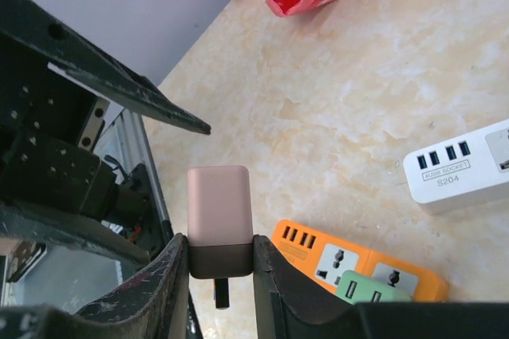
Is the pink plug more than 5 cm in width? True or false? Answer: false
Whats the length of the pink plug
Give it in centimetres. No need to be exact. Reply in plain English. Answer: Best guess, 6 cm.
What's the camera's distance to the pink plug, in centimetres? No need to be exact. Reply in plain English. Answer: The pink plug sits about 14 cm away.
